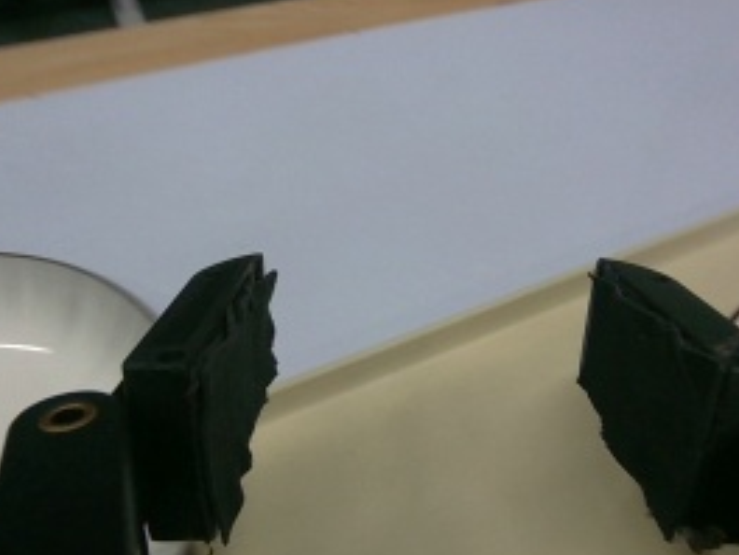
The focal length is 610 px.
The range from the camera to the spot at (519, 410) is 22.6 cm.
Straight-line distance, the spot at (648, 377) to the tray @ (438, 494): 13.7 cm.
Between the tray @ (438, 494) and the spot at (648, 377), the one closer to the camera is the spot at (648, 377).
